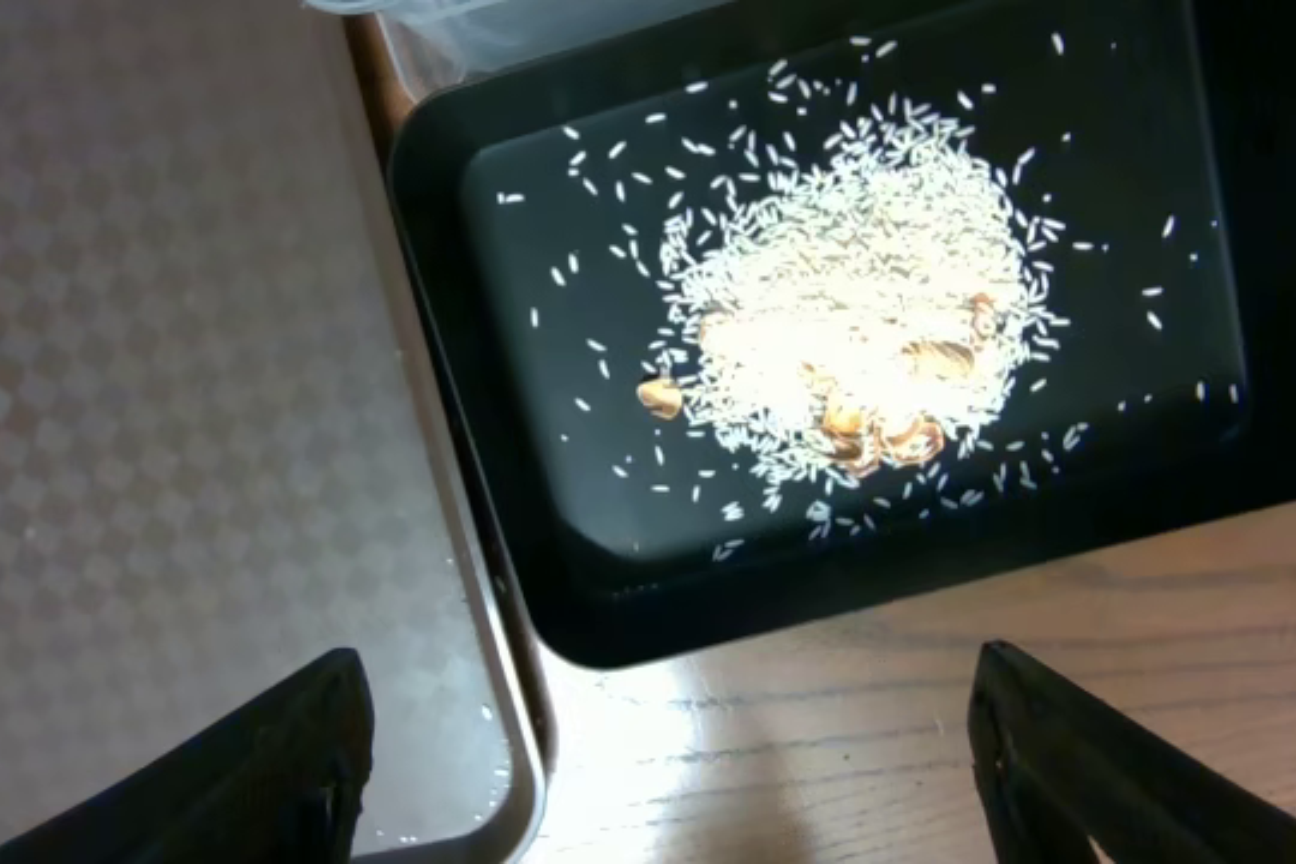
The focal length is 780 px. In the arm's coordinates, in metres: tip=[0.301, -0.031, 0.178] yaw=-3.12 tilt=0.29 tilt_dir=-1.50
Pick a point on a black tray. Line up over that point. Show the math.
Black tray: pixel (1186, 87)
Going straight down, the gripper lands at: (665, 455)
Gap right in the picture ≈ 0.172 m
Gap up in the picture ≈ 0.127 m
Picture right, in the arm's axes = (cos(yaw), sin(yaw)) = (cos(-3.12), sin(-3.12)) = (-1.000, -0.022)
Picture up, in the arm's axes = (-sin(yaw), cos(yaw)) = (0.022, -1.000)
Move = gap right * picture right + gap up * picture up = 0.172 * (-1.000, -0.022) + 0.127 * (0.022, -1.000) = (-0.169, -0.131) m
Target = tip + move = (0.301, -0.031) + (-0.169, -0.131) = (0.132, -0.162) m
Length of the move = sqrt((-0.169)^2 + (-0.131)^2) = 0.214 m
Lined up before the move (within 0.02 m)? 0.214 >= 0.02, so no
